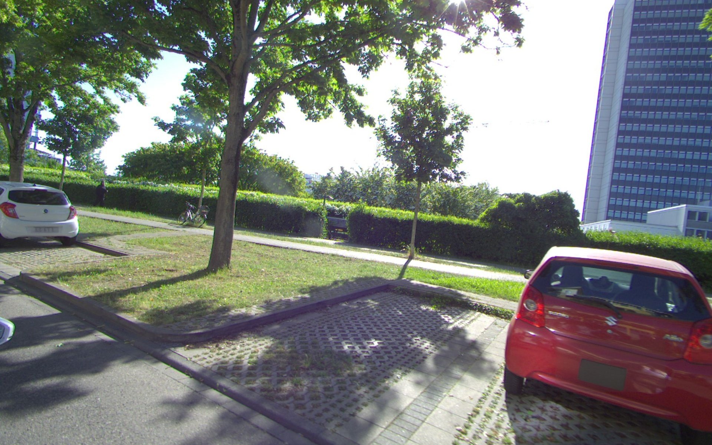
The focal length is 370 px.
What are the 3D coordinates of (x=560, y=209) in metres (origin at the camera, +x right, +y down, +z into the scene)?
(8.63, -0.95, 15.60)

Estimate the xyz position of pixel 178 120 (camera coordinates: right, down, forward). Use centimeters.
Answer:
(-789, -475, 1614)

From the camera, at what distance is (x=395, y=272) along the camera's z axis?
969 centimetres

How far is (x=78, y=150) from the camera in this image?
19.8m

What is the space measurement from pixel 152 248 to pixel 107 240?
68.9 inches

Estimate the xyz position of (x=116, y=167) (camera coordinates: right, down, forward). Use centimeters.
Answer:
(-2866, -744, 4350)

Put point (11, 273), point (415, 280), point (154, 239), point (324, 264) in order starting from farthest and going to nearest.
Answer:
1. point (154, 239)
2. point (324, 264)
3. point (415, 280)
4. point (11, 273)

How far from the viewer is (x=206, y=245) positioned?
11581 mm

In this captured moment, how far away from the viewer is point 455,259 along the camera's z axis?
1488 centimetres

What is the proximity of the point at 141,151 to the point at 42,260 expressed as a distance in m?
41.7

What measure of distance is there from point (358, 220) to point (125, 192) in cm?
1621

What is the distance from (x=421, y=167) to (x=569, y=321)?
976 cm

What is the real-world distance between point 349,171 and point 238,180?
29.7 m

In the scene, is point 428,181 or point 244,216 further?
point 244,216

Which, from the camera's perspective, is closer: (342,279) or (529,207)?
(342,279)

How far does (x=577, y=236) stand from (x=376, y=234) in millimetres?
8461

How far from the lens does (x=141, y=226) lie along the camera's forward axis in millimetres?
14164

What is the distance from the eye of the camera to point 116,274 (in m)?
6.58

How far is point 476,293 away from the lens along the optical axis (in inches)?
322

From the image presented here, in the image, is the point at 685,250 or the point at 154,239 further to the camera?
the point at 685,250

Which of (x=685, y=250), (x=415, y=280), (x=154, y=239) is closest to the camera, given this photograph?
(x=415, y=280)

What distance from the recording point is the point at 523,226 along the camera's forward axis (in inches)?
610

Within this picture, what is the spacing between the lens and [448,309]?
6856mm
